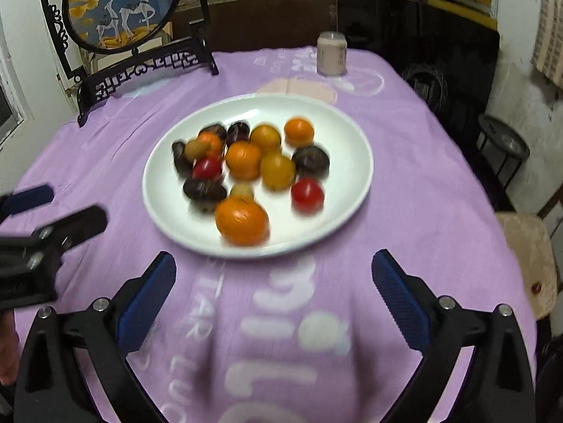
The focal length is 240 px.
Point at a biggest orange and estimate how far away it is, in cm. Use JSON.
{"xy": [242, 222], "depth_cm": 18.4}
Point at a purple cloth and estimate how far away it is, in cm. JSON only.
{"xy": [415, 184], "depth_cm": 24.3}
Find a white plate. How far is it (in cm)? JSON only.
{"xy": [341, 180], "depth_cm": 24.6}
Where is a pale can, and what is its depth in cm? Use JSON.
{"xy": [331, 53], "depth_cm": 43.0}
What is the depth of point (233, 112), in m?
0.339
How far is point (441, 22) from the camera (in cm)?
75.5
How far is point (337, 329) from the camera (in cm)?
15.6
